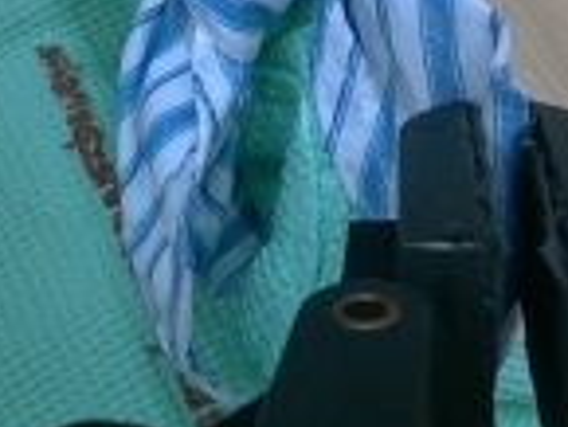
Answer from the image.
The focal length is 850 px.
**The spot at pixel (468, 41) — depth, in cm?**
~8.7 centimetres

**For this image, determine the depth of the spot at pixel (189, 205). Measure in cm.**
~10.5 centimetres

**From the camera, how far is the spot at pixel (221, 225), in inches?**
~4.5 inches

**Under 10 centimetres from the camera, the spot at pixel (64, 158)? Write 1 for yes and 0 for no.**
0

